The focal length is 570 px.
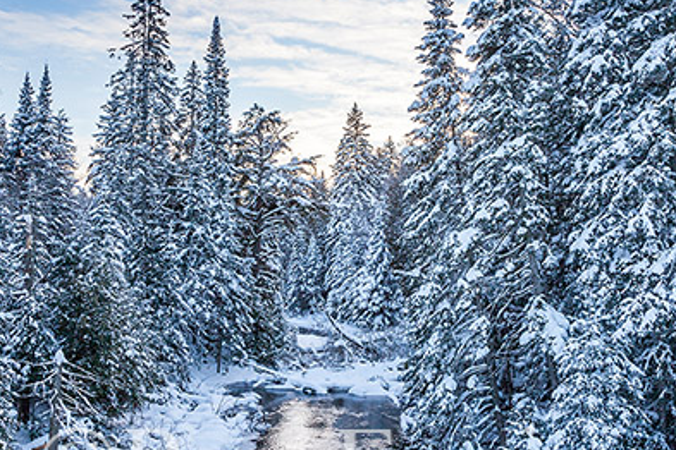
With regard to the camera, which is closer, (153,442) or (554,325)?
(554,325)

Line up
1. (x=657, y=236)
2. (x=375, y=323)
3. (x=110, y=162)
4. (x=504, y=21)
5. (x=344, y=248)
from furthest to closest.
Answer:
(x=344, y=248)
(x=375, y=323)
(x=110, y=162)
(x=504, y=21)
(x=657, y=236)

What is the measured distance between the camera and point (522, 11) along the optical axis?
12932mm

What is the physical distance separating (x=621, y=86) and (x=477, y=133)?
3184 millimetres

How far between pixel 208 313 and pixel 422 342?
15.7 meters

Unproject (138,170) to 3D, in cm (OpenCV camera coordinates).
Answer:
(-934, -254, 2671)

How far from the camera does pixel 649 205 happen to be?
416 inches

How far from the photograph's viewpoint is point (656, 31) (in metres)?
11.7

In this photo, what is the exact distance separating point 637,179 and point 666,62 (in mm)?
2347

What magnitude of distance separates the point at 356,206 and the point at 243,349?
17.7m

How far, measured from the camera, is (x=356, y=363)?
38.0 m

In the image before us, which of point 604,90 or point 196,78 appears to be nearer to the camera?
point 604,90

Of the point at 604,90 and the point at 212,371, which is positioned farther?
the point at 212,371

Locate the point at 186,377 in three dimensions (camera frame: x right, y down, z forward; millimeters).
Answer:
(-7265, 7308, 27419)

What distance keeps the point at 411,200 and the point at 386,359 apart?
2241 cm

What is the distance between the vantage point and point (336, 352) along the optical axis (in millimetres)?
39890

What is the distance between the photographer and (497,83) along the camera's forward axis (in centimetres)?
1279

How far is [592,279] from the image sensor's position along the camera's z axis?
11430mm

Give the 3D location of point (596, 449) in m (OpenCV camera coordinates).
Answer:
(4.46, 3.88, 9.90)

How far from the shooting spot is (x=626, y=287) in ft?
35.4

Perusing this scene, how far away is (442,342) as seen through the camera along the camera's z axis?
14094 mm

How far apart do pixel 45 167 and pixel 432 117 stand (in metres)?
20.1

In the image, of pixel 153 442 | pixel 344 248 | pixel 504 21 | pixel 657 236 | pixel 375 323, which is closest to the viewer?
pixel 657 236
